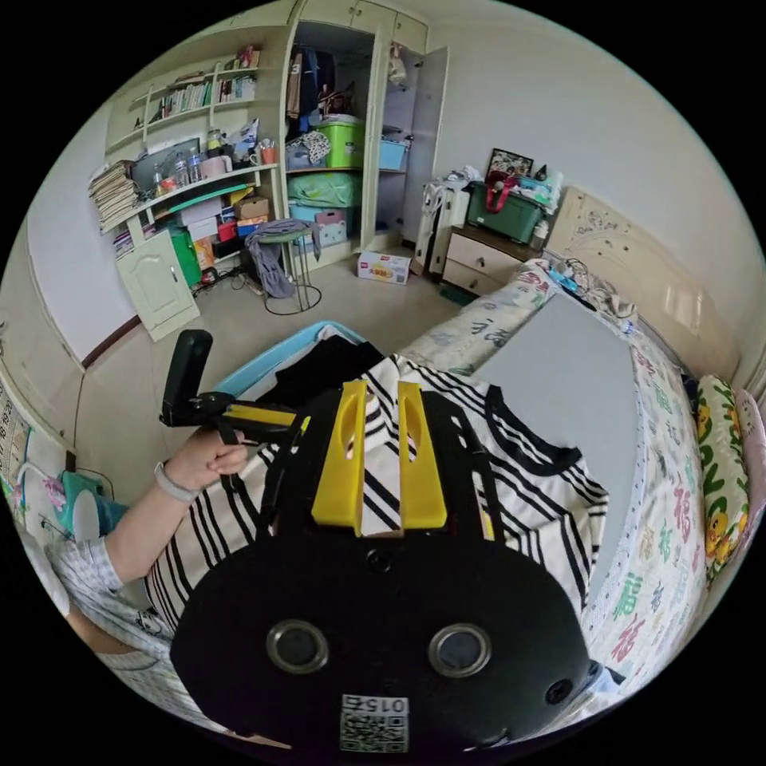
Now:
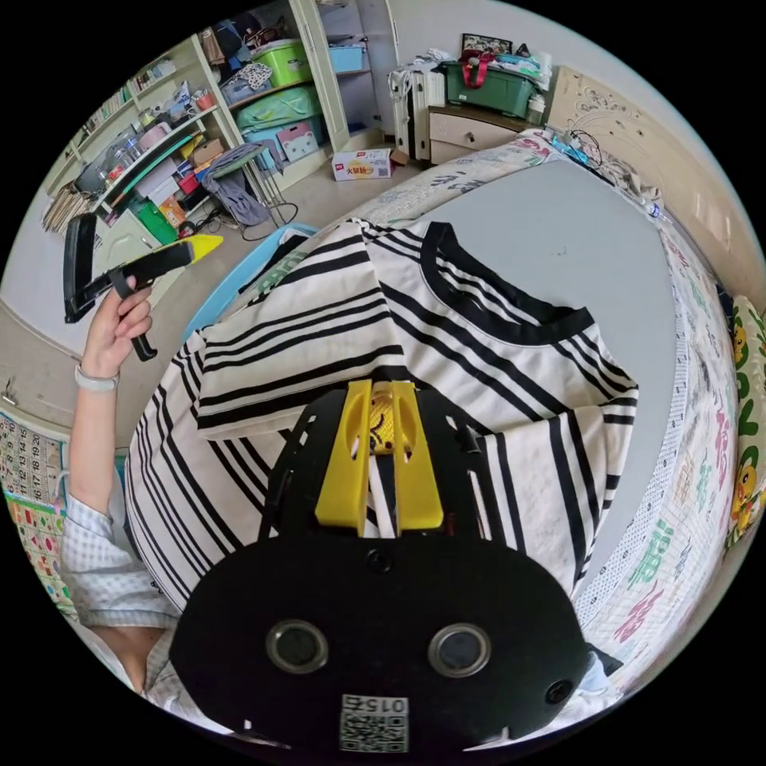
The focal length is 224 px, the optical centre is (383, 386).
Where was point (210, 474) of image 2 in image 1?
hidden
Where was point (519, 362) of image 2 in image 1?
[543, 488]
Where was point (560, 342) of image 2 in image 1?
[563, 472]
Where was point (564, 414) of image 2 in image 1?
[566, 515]
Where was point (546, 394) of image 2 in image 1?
[556, 504]
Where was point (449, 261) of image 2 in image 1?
[501, 417]
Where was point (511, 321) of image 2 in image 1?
[538, 462]
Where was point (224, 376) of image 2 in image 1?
hidden
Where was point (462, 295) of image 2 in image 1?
[512, 446]
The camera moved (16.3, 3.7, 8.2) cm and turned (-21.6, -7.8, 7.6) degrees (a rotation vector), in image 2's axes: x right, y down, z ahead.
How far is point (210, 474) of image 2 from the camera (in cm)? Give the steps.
Match in image 1: hidden, so can't triangulate
Depth by eye: about 17.9 cm
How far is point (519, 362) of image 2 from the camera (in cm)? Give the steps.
Match in image 1: (543, 488)
Lens distortion: too large to triangulate
Depth by eye: about 17.7 cm
